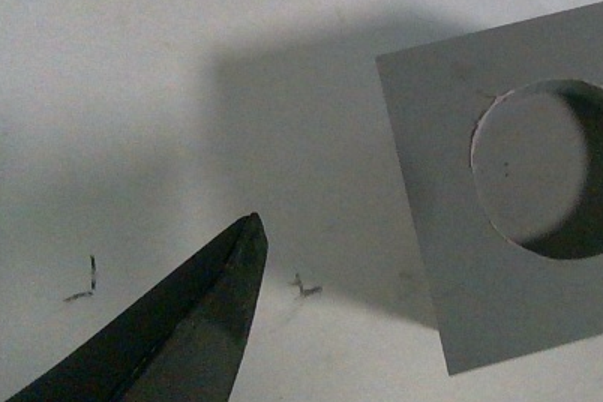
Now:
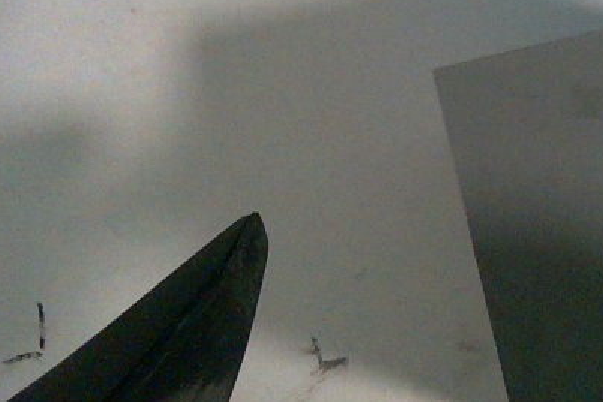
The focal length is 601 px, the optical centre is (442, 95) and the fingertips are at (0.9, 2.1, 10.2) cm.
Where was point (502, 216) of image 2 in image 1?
[413, 137]
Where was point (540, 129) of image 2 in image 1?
[434, 88]
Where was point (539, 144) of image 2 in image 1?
[433, 96]
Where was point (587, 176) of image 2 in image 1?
[459, 112]
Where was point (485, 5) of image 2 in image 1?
[420, 38]
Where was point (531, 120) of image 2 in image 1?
[430, 84]
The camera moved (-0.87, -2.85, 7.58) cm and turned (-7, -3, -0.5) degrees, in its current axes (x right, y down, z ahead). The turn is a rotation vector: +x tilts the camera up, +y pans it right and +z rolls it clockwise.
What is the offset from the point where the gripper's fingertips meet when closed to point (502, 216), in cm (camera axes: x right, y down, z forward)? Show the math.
In image 1: (413, 137)
Lens distortion: small
Without the rotation = (413, 137) rotated by (7, 3, 0.5) degrees = (444, 63)
Shift in y = 63 - 216 = -153 px
Pixels from centre = 63 - 95 = -32 px
Depth = (focal length * move down - pixels from centre * move ahead) / shift = (601 * (-2.85) - (-32) * 7.58) / (-153) = (-1712.85 - (-242.56)) / (-153) = -1470.29 / (-153) = 9.6 cm
Right of the camera = (x - centre x) * depth / focal length = (502 - 442) * 9.6 / 601 = 1.0 cm
Down from the camera = (y - centre y) * depth / focal length = (216 - 95) * 9.6 / 601 = 1.9 cm
From the fingertips = (right, down, depth) - fingertips = (1.0, 1.9, 9.6) - (0.9, 2.1, 10.2) = (0.1, -0.2, -0.6) cm
If I closed now, would that point be between the fingertips? yes
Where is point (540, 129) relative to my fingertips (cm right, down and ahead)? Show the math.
In image 1: (434, 88)
Lens distortion: small
Without the rotation = (434, 88) rotated by (7, 3, 0.5) degrees = (466, 14)
Shift in y = 14 - 129 = -115 px
Pixels from centre = 14 - 95 = -81 px
Depth = (focal length * move down - pixels from centre * move ahead) / shift = (601 * (-2.85) - (-81) * 7.58) / (-115) = (-1712.85 - (-613.98)) / (-115) = -1098.87 / (-115) = 9.6 cm
Right of the camera = (x - centre x) * depth / focal length = (540 - 442) * 9.6 / 601 = 1.6 cm
Down from the camera = (y - centre y) * depth / focal length = (129 - 95) * 9.6 / 601 = 0.5 cm
From the fingertips = (right, down, depth) - fingertips = (1.6, 0.5, 9.6) - (0.9, 2.1, 10.2) = (0.7, -1.6, -0.6) cm
If I closed now, would that point be between the fingertips? maybe
